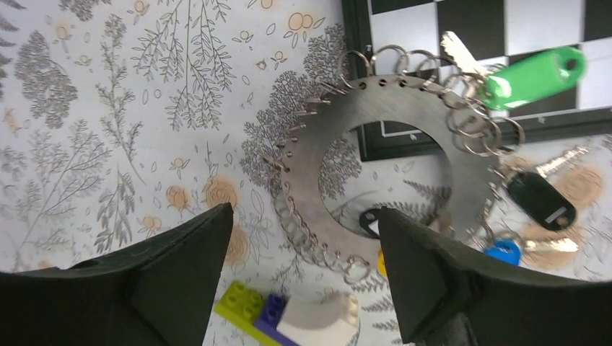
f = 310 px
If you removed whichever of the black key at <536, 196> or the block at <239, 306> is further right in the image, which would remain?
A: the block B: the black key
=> A
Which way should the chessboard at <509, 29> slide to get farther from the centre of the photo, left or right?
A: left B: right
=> B
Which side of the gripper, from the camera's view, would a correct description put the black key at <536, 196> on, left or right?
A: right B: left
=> A
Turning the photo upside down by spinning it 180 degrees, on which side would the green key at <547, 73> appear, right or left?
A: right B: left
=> B
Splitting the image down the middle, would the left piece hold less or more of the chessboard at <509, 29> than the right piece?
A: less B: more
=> A
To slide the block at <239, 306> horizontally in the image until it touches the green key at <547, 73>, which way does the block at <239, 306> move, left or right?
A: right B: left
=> A
